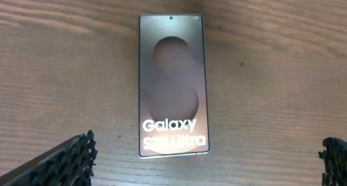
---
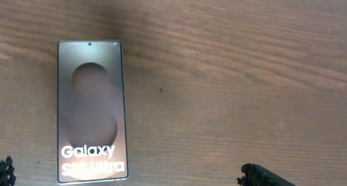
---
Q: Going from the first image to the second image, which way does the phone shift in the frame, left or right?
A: Left.
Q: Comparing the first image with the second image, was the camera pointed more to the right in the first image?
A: No.
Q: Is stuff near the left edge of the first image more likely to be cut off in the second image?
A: Yes.
